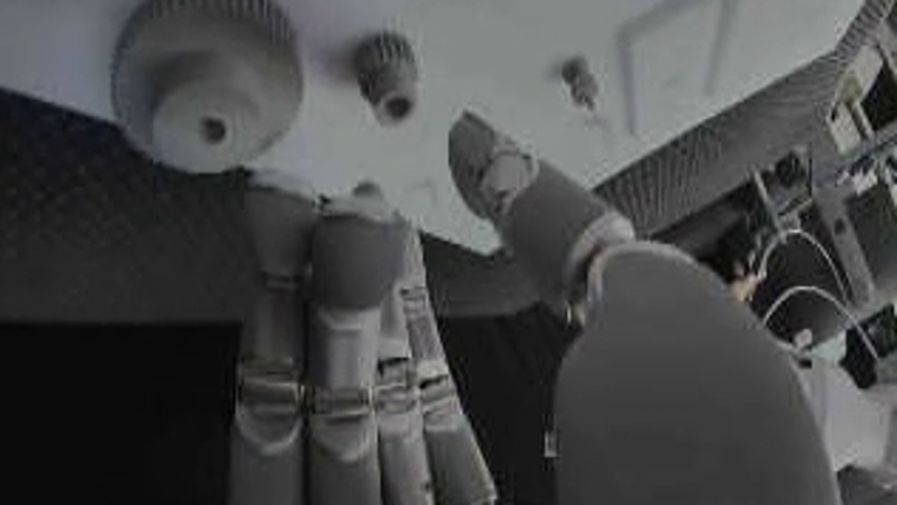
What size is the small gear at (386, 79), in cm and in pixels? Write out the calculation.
Physical span ≈ 2.8 cm
Opposite edges: (386, 32), (386, 123)
Span in pixels = 123 - 32 = 91 px
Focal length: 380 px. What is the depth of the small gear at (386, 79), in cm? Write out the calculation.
Distance = focal length * physical span / span in pixels = 380 * 2.8 / 91 = 11.7 cm
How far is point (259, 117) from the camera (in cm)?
9.8
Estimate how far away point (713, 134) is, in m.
0.35
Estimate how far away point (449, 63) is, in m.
0.14
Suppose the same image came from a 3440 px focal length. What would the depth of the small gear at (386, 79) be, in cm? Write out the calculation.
Distance = focal length * physical span / span in pixels = 3440 * 2.8 / 91 = 105.8 cm
